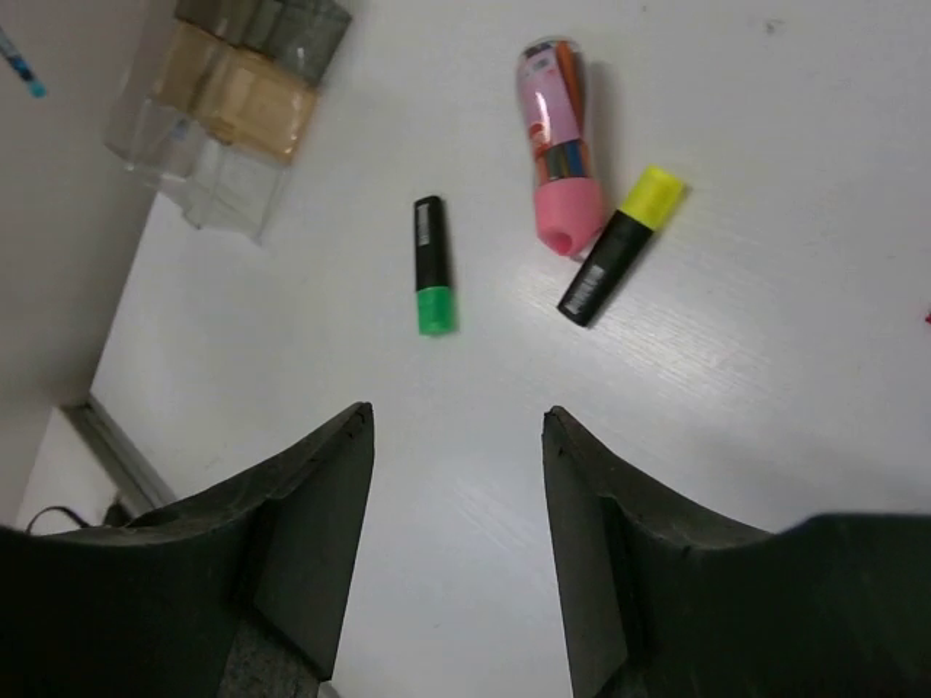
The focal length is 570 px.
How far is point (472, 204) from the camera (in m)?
0.422
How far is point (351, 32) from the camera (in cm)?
51.1
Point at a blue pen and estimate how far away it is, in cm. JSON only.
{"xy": [26, 73], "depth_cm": 56.2}
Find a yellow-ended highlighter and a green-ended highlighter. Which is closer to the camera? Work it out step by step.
Yellow-ended highlighter: at (650, 202), depth ≈ 33.7 cm
Green-ended highlighter: at (431, 243), depth ≈ 42.3 cm
Comparison: 33.7 < 42.3
Closer: yellow-ended highlighter
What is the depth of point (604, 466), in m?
0.100
